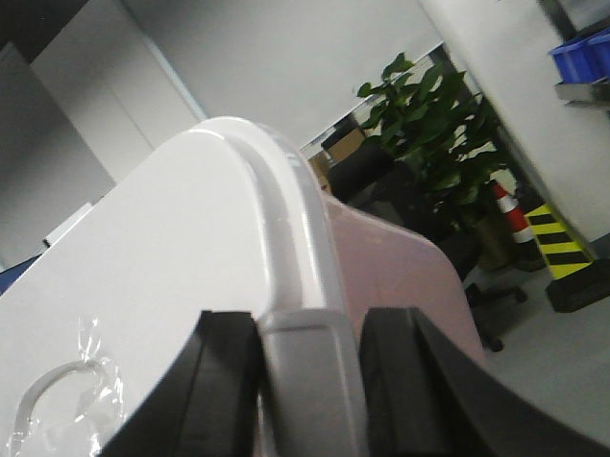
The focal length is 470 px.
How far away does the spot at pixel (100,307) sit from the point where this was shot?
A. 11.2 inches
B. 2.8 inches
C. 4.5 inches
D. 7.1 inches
D.

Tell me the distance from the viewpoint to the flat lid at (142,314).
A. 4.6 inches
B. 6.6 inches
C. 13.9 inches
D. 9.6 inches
B.

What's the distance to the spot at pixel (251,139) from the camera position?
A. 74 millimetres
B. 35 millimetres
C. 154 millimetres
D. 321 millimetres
C.

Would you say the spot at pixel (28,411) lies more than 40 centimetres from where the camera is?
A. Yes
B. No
B.

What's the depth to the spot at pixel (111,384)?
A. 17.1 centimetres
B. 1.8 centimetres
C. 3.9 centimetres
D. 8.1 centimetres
A.

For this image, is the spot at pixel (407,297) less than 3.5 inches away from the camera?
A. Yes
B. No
B.

